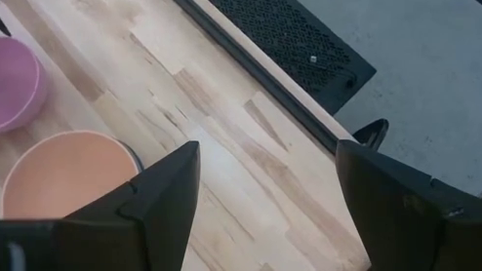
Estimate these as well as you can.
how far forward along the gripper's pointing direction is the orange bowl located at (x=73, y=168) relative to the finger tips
29.3 centimetres
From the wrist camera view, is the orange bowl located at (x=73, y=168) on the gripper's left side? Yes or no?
yes
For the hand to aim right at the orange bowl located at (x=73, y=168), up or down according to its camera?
down
